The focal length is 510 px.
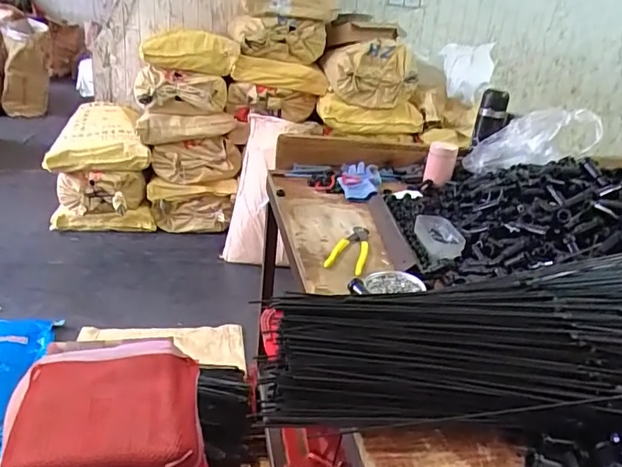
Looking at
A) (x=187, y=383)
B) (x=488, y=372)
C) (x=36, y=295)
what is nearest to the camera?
(x=488, y=372)

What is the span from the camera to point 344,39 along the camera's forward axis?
84.89 inches

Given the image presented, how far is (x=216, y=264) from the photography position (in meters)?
2.190

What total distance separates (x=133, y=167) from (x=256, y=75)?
679 millimetres

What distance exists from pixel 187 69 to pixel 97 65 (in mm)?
638

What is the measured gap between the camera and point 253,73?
2.219 metres

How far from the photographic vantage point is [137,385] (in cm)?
88.2

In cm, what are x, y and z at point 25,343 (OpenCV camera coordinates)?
(-89.5, 34.6, 161.0)

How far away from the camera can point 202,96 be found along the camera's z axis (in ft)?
7.112

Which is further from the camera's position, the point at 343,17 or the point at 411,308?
the point at 343,17

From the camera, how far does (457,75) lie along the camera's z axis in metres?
2.100

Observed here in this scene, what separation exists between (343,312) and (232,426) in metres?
0.911

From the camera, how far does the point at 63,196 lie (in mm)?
2274

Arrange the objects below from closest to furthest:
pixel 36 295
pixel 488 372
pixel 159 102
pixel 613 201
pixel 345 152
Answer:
pixel 488 372
pixel 613 201
pixel 345 152
pixel 36 295
pixel 159 102

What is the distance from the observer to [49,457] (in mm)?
757

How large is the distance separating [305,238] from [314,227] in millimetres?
59

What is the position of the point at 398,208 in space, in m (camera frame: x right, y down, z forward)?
(0.178, -0.052, 1.045)

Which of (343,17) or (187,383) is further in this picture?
(343,17)

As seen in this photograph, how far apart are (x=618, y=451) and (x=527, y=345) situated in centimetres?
12.1

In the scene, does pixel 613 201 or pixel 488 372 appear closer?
pixel 488 372

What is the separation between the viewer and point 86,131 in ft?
7.355

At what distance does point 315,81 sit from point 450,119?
60.8 centimetres

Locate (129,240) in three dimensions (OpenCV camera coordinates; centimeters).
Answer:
(-81.6, 3.2, 230.1)
